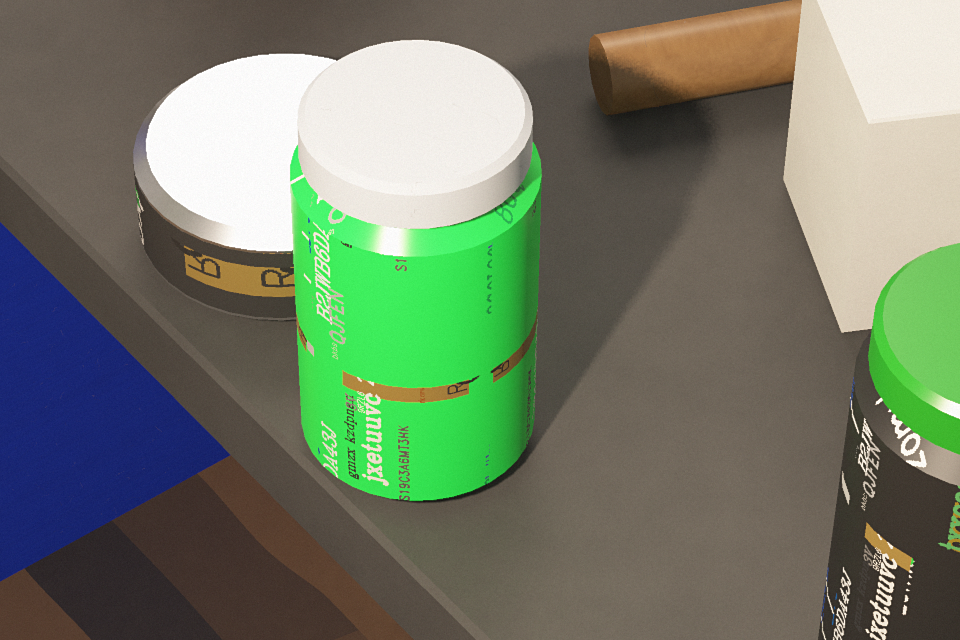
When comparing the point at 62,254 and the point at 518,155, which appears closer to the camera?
the point at 518,155

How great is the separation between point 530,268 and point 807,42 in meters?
0.13

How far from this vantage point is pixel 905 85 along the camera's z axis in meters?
0.81

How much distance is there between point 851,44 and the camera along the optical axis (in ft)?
2.71

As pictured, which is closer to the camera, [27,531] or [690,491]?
[690,491]

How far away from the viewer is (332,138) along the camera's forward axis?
2.435 ft

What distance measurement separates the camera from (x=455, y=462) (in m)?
0.80

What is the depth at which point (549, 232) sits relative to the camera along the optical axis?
2.915ft

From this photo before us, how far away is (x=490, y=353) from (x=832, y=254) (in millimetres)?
131

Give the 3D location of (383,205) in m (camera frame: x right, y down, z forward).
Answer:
(-0.024, -0.028, 0.734)

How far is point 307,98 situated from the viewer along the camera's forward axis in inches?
29.64

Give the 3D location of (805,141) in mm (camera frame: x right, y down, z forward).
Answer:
(94, -52, 873)

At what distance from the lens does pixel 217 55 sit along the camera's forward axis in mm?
945

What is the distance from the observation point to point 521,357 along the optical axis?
789mm

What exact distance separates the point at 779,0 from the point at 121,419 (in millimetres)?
790

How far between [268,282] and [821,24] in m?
0.17

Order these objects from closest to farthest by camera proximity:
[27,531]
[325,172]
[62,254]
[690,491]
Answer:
[325,172], [690,491], [62,254], [27,531]

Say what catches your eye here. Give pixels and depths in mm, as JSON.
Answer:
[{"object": "jar", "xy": [416, 268], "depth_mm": 744}]
